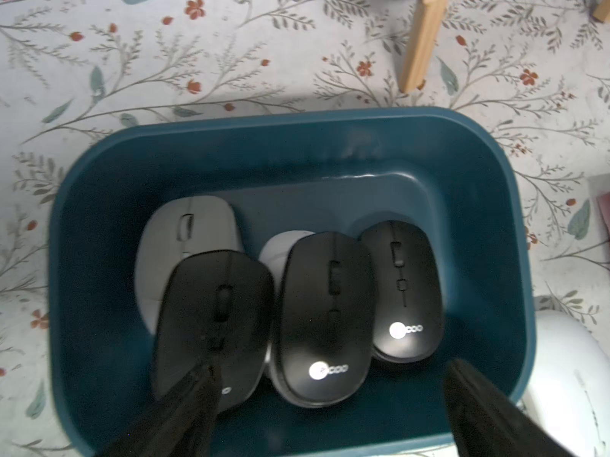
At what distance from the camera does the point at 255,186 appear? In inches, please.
7.9 inches

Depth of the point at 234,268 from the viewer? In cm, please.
14.1 centimeters

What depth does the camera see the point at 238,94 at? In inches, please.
8.2 inches

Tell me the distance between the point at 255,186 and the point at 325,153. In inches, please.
2.4 inches

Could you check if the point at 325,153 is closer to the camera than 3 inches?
no

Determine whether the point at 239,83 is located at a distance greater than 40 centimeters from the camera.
no

